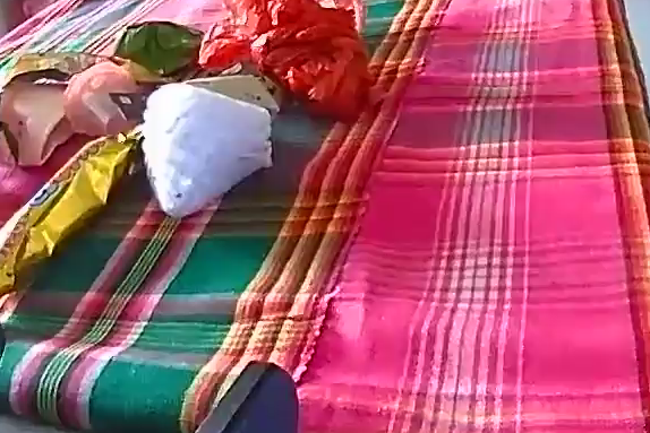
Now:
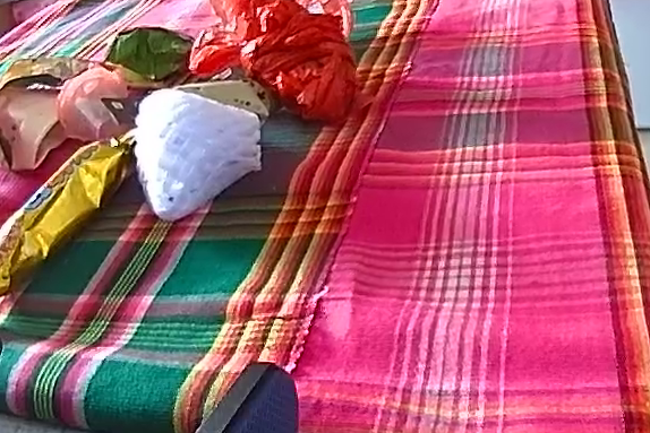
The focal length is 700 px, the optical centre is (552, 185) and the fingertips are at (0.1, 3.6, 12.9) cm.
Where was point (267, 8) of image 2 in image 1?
[279, 2]
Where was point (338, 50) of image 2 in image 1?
[350, 45]
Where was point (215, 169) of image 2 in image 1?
[225, 165]
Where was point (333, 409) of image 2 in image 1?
[346, 413]
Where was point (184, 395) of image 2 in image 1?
[191, 396]
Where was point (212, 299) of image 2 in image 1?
[221, 297]
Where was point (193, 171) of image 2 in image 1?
[202, 167]
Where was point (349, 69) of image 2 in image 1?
[361, 64]
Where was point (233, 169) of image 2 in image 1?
[244, 165]
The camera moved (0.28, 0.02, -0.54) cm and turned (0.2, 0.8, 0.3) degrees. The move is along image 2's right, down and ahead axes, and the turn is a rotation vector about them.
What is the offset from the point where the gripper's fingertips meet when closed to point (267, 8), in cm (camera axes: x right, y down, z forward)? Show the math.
Match in image 1: (279, 2)
Lens distortion: too large to triangulate
Depth: about 31.0 cm
Right of the camera: about -13.8 cm
Down from the camera: about -8.6 cm
Offset = (right, down, depth) - fingertips = (-13.8, -8.6, 31.0) - (0.1, 3.6, 12.9) = (-13.9, -12.2, 18.1) cm
Would closing now pinch that exact spot? no
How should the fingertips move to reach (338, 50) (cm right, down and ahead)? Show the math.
Match in image 1: (350, 45)
Lens distortion: small
With the camera's turn undone = (350, 45) rotated by (-0.2, -0.8, -0.3) degrees = (339, 48)
Shift in y = 48 - 50 = -2 px, too small to triangulate
Depth: about 32.5 cm
Right of the camera: about -10.5 cm
Down from the camera: about -6.6 cm
Offset = (right, down, depth) - fingertips = (-10.5, -6.6, 32.5) - (0.1, 3.6, 12.9) = (-10.6, -10.2, 19.6) cm
Would closing now pinch that exact spot? no
